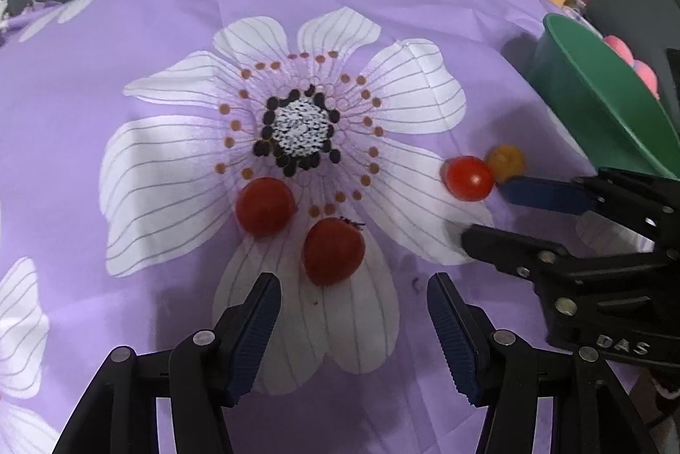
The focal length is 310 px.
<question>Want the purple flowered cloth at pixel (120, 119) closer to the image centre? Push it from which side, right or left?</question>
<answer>Left</answer>
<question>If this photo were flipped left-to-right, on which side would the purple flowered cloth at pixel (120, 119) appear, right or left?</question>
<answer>Right</answer>
